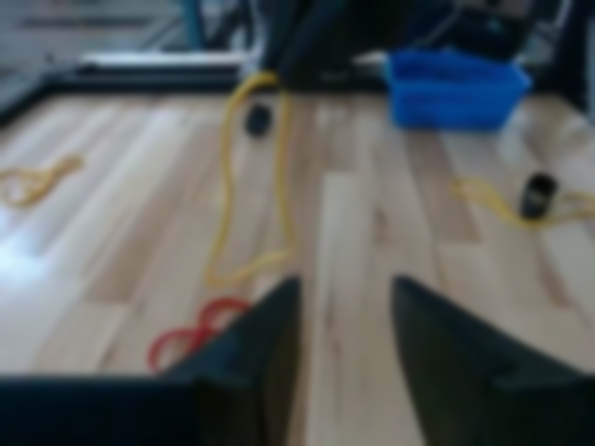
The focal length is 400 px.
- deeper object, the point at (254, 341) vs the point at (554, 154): The point at (554, 154).
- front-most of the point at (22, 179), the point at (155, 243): The point at (155, 243).
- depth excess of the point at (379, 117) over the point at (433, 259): 193 mm.
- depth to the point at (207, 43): 1625 mm.
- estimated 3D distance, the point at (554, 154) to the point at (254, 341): 451 mm.
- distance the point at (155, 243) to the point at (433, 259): 224 mm.
